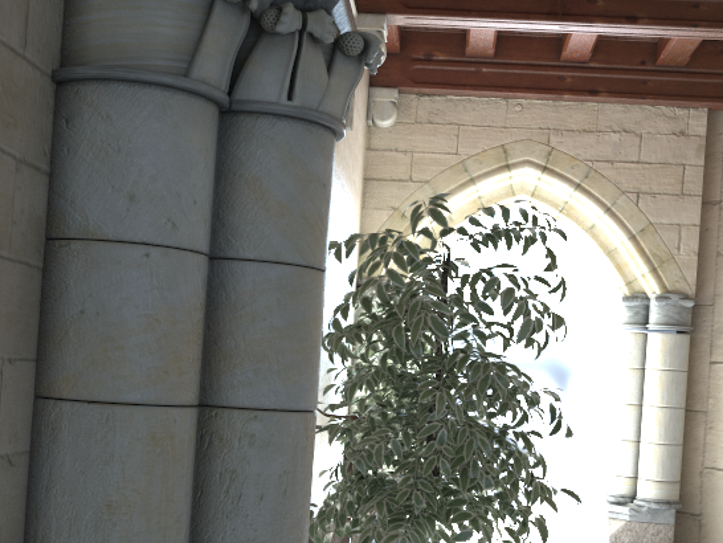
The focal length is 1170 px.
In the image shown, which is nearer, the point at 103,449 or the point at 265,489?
the point at 103,449

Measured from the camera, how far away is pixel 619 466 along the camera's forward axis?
24.5ft

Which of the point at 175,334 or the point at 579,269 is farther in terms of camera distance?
the point at 579,269

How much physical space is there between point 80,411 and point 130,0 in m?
0.60

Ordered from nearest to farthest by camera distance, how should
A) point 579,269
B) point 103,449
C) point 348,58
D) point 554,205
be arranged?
1. point 103,449
2. point 348,58
3. point 554,205
4. point 579,269

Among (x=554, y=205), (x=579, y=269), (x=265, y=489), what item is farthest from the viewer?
(x=579, y=269)

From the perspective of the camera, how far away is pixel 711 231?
24.9ft

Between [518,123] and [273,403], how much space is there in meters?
5.94

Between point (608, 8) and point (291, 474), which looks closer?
point (291, 474)

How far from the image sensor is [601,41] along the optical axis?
7.42 m

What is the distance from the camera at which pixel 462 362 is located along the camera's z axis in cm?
296

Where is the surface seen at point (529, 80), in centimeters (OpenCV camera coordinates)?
(104, -118, 744)

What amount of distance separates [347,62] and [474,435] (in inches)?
49.0

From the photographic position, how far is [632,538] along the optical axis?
285 inches

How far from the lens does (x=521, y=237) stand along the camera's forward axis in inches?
121

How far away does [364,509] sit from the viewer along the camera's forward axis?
3.06 metres

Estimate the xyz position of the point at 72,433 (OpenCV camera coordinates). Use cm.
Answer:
(-41, 23, 166)

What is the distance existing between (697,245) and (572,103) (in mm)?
1186

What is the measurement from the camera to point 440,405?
285 centimetres

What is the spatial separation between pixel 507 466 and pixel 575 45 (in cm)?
444

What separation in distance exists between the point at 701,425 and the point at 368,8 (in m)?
3.45

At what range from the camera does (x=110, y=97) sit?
170 centimetres

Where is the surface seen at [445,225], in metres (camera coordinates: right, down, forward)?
(0.21, -0.11, 2.92)
